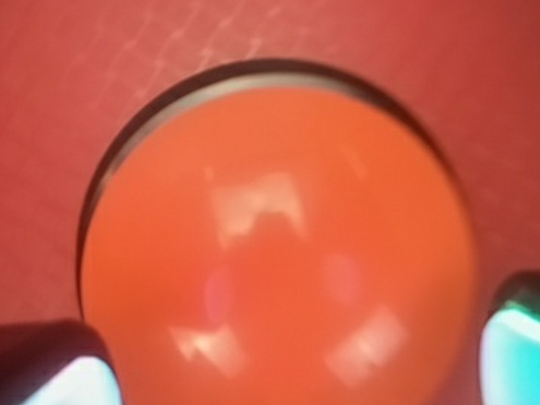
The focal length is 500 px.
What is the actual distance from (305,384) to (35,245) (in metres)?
0.074

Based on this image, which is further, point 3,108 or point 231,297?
point 3,108

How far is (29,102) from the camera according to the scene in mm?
119

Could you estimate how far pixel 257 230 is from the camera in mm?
86

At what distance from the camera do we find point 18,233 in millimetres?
122

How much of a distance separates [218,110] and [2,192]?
67mm

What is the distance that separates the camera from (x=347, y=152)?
8.5cm

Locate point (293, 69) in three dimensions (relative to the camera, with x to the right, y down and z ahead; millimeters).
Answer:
(5, -32, 118)

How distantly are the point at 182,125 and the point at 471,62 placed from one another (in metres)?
0.076

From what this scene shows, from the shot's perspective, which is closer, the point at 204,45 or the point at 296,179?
the point at 296,179

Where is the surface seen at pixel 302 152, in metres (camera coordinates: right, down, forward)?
(0.005, -0.009, 0.085)

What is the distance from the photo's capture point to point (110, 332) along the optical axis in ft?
0.291

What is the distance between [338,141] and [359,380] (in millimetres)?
43

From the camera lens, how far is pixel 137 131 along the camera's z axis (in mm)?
119

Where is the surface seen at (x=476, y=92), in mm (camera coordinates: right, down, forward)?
(51, -27, 119)

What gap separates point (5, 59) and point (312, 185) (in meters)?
0.084

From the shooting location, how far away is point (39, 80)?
0.118 m

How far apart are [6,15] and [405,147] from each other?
0.099 metres

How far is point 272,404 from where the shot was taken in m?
0.090

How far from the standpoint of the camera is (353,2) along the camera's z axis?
11.7 centimetres

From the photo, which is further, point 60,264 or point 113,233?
point 60,264
